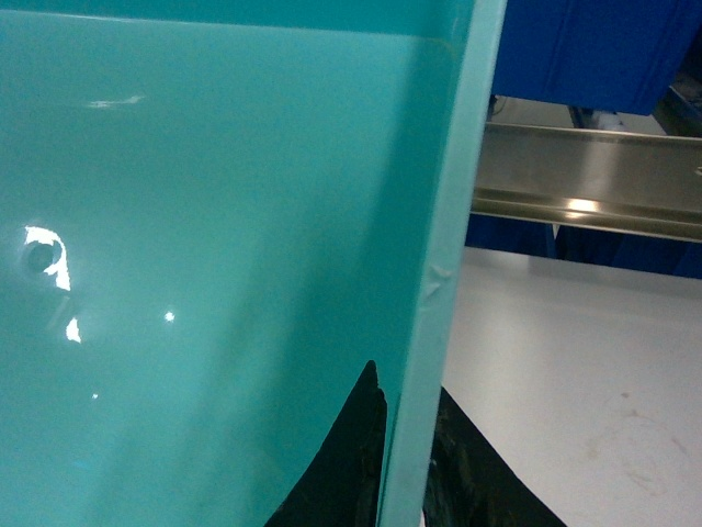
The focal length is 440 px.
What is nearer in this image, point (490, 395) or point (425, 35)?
point (425, 35)

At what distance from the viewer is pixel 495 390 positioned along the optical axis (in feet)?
1.334

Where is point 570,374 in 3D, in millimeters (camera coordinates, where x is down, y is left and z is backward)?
(97, -202, -415)

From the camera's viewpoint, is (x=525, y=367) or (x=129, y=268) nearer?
(x=129, y=268)

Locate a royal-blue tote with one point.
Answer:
[592,49]

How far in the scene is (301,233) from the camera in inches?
6.08

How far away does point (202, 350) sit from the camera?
152 millimetres

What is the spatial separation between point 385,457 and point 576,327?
0.434 meters

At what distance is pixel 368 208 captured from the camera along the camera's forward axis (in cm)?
15.2

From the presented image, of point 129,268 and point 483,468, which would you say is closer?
point 483,468

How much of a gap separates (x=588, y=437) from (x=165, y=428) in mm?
360

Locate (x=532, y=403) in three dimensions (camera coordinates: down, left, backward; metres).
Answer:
(0.119, -0.158, -0.397)

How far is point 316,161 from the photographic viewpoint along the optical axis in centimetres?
15.7

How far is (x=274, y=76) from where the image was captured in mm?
163

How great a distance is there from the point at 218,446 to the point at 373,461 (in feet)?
0.306

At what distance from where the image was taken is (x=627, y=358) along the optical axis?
0.426m

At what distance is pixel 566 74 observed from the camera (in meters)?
0.500

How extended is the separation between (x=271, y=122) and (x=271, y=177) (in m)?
0.021
